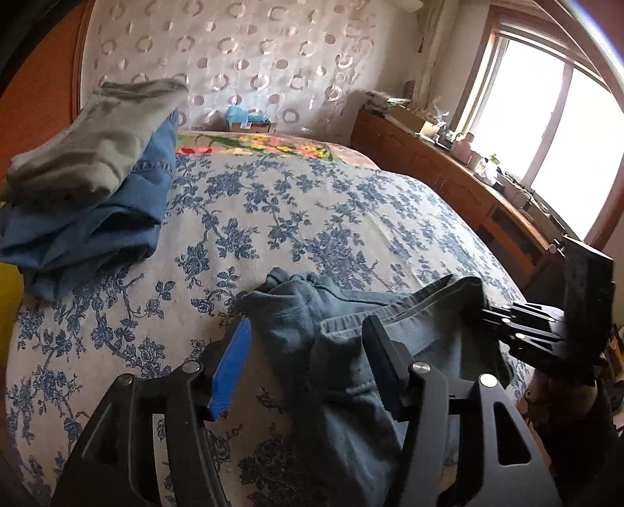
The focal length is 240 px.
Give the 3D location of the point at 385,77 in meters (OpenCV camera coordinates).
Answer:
(0.767, -1.763, 1.708)

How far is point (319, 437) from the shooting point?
0.350ft

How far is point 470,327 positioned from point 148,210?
31.3cm

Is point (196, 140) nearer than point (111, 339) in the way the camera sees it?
No

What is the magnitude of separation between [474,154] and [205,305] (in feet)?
6.294

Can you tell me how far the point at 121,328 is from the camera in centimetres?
13.1

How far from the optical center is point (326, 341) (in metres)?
0.133

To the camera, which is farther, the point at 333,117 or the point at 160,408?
the point at 333,117

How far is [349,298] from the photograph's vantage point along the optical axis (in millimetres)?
199

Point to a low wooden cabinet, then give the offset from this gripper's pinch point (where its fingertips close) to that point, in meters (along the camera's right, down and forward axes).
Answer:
[448, 175], offset (0.951, -0.607, 1.183)

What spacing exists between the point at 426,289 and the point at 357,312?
0.086 m

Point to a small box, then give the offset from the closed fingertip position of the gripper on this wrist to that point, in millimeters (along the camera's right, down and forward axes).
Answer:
[250,121], offset (-439, -1162, 1535)

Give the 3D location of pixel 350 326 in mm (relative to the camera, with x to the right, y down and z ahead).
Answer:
(30, 43, 155)

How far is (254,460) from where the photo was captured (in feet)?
0.334

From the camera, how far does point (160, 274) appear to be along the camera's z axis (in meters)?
0.173

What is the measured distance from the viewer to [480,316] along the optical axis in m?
0.199

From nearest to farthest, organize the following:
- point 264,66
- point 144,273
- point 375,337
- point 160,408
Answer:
point 160,408 → point 375,337 → point 144,273 → point 264,66

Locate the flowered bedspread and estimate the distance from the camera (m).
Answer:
(312, 215), 0.286 m

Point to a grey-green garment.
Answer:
(90,195)

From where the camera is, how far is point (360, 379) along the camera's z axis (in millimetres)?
121

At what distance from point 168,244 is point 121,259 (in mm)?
49
